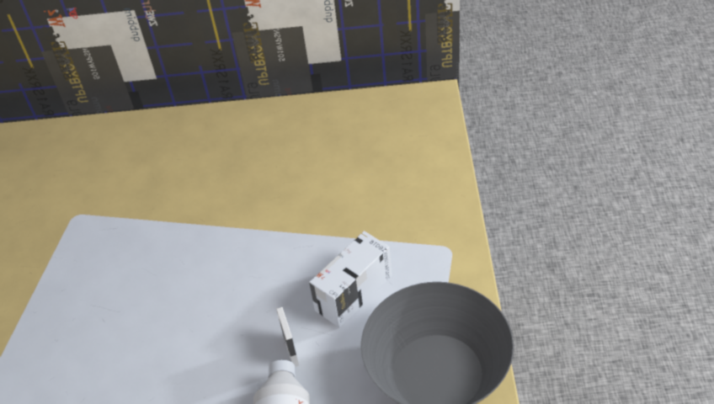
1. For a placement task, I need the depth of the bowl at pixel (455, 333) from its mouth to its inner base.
Approx. 62 millimeters
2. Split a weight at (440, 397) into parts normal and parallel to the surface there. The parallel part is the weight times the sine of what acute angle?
Approx. 0 deg
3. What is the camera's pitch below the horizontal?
Approx. 48 deg
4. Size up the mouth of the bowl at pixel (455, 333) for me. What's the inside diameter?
Approx. 164 millimeters
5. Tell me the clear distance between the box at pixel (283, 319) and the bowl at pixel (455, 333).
Approx. 79 millimeters
